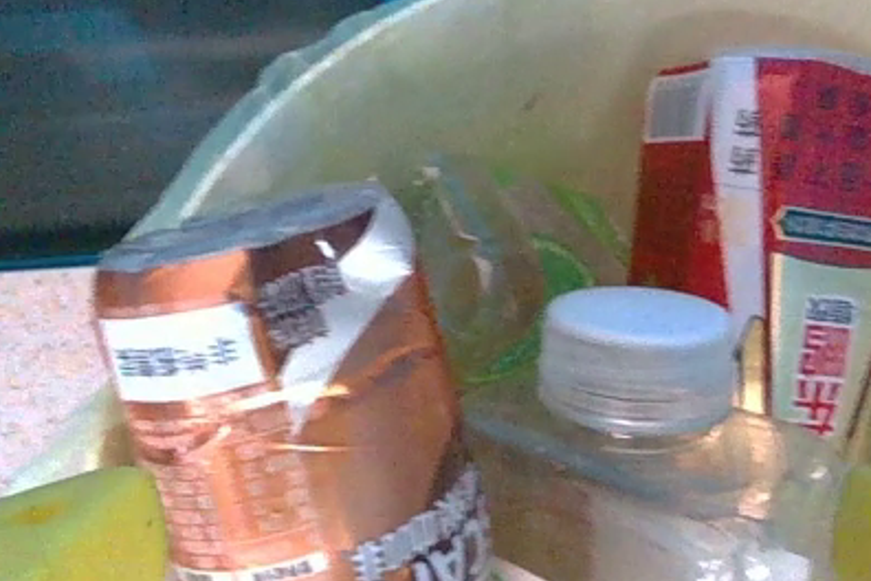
(1) Were the photo reflected across its vertical midline, where would the red-labelled bottle near x=812, y=247 end up, left or right?
Solution: left
(2) Would shifting the red-labelled bottle near x=812, y=247 to the right, in the camera's view, reduce its clearance from the white cap near x=641, y=346?
Solution: no
(3) If the brown-labelled bottle near x=306, y=467 and the white cap near x=641, y=346 were packed into a tray keeping their left-to-right order from the photo, which end would the brown-labelled bottle near x=306, y=467 go in, left or right?
Solution: left
